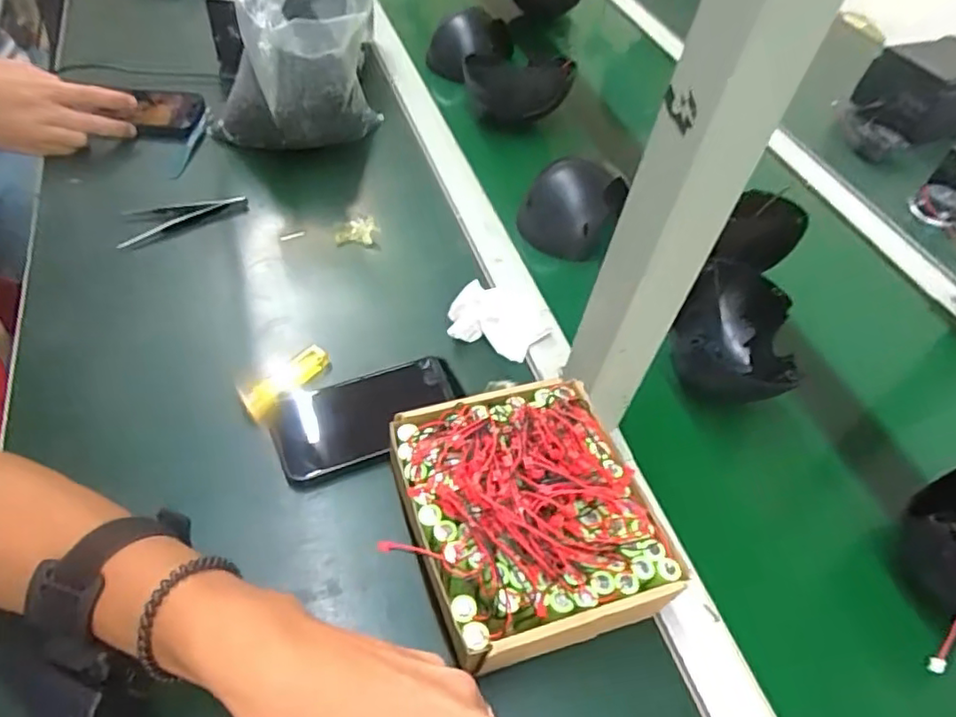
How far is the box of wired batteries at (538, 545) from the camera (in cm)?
40.0
